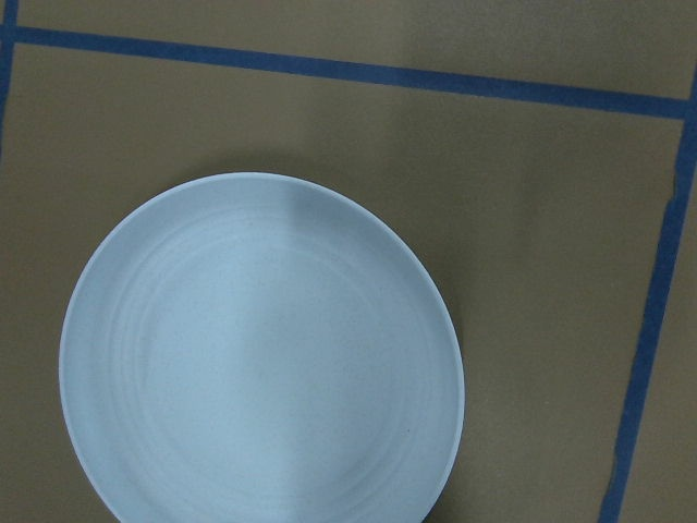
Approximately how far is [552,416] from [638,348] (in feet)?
0.19

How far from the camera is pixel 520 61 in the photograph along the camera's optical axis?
26.7cm

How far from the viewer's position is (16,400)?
33.2 centimetres

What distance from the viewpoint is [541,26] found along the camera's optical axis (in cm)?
26.4

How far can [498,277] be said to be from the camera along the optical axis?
276 millimetres

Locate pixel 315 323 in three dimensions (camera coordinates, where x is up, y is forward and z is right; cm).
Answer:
(-3.6, 29.0, -2.0)

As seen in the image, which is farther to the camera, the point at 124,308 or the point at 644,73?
the point at 124,308

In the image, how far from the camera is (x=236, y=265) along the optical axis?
294mm

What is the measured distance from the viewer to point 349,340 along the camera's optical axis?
0.29 m

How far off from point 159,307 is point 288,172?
0.11 m

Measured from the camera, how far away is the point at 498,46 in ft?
0.88

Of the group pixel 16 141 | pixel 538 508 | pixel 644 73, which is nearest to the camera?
pixel 644 73

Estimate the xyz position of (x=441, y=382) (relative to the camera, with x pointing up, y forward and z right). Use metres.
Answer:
(-0.065, 0.264, 0.048)

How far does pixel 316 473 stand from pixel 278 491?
26mm

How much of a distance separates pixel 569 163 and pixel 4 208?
34.3cm

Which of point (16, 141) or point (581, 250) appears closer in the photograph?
point (581, 250)

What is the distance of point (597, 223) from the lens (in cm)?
26.6

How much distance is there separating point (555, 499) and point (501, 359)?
8.3 cm

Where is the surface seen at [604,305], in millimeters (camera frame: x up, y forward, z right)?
(-24, 268, 136)

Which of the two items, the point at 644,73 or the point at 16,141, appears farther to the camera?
the point at 16,141

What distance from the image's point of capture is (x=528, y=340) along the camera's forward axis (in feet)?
0.90

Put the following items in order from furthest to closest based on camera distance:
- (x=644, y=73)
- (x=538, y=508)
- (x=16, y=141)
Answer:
(x=16, y=141) > (x=538, y=508) > (x=644, y=73)

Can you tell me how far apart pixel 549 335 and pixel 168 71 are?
0.27 m
